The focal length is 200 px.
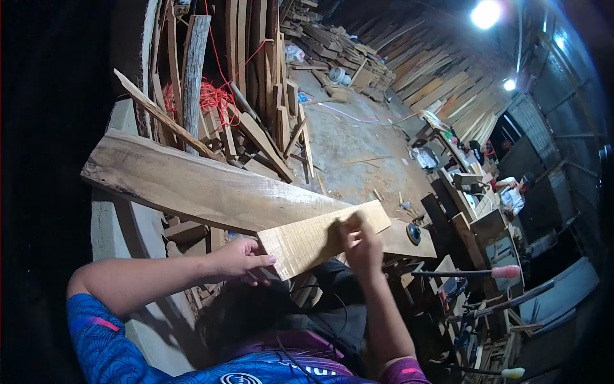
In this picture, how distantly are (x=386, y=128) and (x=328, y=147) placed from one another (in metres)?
1.46

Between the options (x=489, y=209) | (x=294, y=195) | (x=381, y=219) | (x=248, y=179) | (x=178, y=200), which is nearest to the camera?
(x=178, y=200)

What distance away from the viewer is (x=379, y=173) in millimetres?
2030

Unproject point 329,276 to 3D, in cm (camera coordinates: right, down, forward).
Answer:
(7.3, 34.1, 78.0)

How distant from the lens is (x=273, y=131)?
4.758ft

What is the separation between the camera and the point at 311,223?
0.45 meters

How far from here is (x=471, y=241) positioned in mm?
705

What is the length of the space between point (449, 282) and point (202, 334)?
1.12 m

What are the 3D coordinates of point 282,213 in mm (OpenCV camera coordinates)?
(-66, 40, 430)

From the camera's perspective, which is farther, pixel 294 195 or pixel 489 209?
pixel 489 209

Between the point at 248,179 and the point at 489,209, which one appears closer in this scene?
the point at 248,179

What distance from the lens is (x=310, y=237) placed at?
1.378 ft

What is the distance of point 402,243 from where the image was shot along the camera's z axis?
0.63 metres

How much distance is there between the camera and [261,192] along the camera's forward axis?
0.43 metres

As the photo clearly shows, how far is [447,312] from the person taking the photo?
0.50 metres

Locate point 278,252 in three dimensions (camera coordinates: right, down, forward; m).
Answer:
(-0.064, 0.106, 0.356)

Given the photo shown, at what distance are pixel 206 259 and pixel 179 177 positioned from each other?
182mm

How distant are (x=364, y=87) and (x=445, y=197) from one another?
288.8 cm

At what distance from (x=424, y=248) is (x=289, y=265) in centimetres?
62.2

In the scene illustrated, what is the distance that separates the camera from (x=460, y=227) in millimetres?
749

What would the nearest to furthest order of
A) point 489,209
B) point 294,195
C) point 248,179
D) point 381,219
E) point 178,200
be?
point 178,200 < point 248,179 < point 294,195 < point 381,219 < point 489,209

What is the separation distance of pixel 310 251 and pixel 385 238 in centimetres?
31.5
